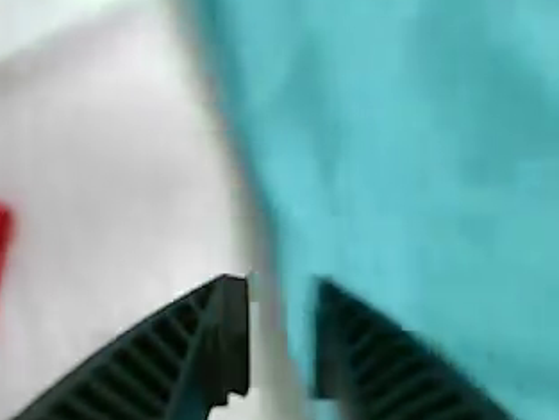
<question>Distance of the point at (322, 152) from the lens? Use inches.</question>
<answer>Around 6.0 in</answer>
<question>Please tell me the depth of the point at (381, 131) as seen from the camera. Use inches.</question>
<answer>Around 6.0 in</answer>
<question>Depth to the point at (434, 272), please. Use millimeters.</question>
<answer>Around 155 mm</answer>
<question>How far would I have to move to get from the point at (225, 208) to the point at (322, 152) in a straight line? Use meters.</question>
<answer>Around 0.022 m</answer>
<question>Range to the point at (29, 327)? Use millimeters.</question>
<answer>Around 169 mm</answer>
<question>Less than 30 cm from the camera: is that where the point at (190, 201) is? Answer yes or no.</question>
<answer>Yes</answer>
